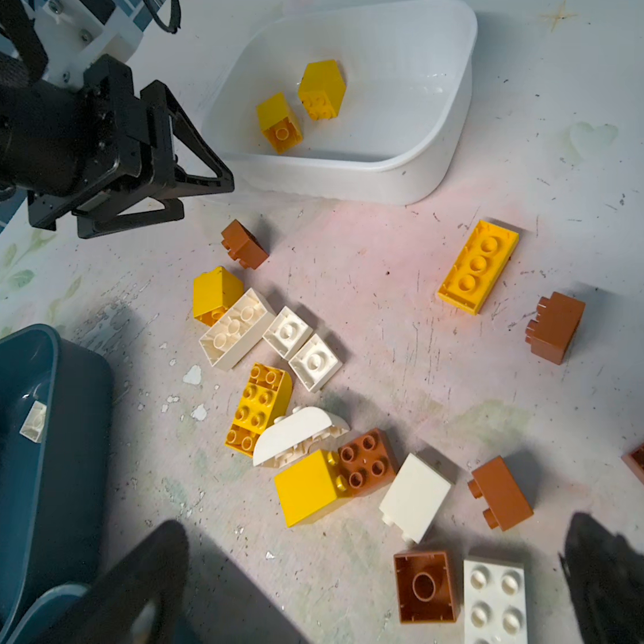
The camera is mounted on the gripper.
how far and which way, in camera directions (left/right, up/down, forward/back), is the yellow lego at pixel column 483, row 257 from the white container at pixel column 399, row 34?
5.6 cm to the right; 20.1 cm down; 7.0 cm back.

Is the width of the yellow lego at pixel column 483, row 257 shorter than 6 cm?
Yes.

